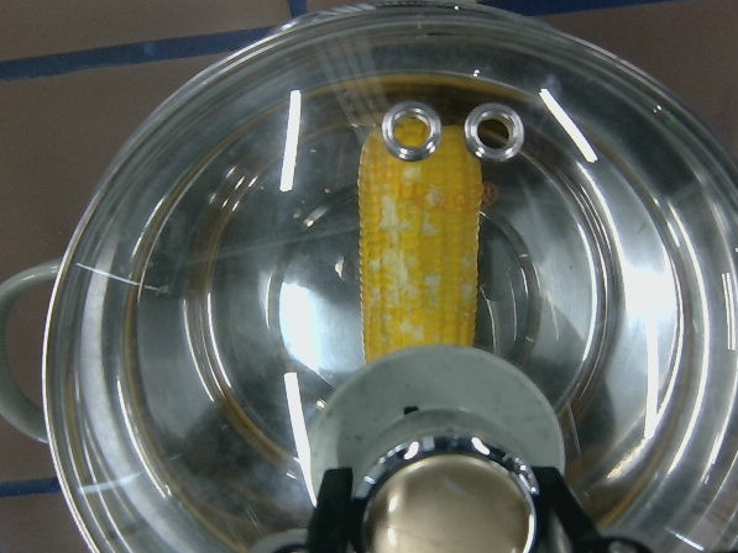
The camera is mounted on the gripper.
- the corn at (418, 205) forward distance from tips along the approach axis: 0.066 metres
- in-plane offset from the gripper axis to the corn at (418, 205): left by 0.004 metres, then up by 0.084 metres
